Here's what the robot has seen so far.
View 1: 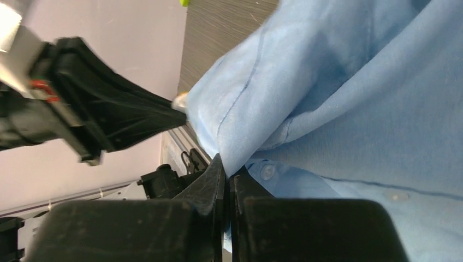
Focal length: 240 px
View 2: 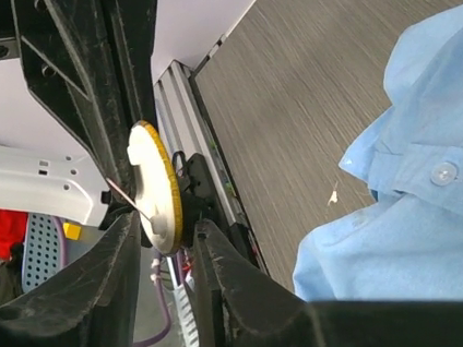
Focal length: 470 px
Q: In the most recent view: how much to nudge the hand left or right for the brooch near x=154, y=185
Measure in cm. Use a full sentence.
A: The side-to-side move that centers the gripper on the brooch near x=154, y=185 is 0.3 cm left.
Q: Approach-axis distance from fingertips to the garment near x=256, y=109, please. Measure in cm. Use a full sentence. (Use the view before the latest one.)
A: Depth-wise, along the approach, the garment near x=256, y=109 lies in front of the fingers by 1.6 cm.
